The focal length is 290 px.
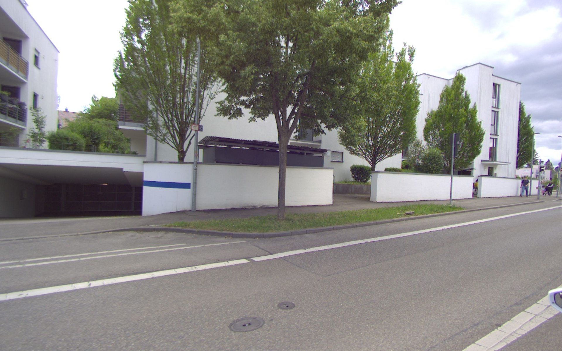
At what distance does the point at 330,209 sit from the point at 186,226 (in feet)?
18.9

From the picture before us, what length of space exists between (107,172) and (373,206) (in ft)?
45.5

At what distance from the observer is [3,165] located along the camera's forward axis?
1289 cm

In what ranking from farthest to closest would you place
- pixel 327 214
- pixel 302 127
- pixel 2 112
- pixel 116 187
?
pixel 116 187 > pixel 2 112 > pixel 302 127 > pixel 327 214

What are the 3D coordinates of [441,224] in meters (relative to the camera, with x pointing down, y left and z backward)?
(1.47, -5.12, -9.32)

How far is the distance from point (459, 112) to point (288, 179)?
18898 mm

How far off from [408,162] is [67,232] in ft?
91.5

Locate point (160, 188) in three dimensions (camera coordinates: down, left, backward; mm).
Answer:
(380, 4326, -10156)

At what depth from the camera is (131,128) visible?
1682 cm

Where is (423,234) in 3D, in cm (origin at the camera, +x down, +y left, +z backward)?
(147, -377, -773)

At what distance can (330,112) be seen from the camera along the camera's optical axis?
9.79m

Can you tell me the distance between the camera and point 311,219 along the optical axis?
8.90m

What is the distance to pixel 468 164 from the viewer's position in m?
30.7

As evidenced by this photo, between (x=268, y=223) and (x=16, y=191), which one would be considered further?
(x=16, y=191)

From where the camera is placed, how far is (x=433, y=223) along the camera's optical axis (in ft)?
32.0

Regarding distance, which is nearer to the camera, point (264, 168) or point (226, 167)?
point (226, 167)

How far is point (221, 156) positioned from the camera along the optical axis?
1105 centimetres

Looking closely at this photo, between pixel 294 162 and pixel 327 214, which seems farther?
pixel 294 162

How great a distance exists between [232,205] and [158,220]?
3.10 m

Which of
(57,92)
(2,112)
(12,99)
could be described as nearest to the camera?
(12,99)

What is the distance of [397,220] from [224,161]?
6.56 m

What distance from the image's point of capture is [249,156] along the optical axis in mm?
11715

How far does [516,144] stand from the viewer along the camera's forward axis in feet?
112
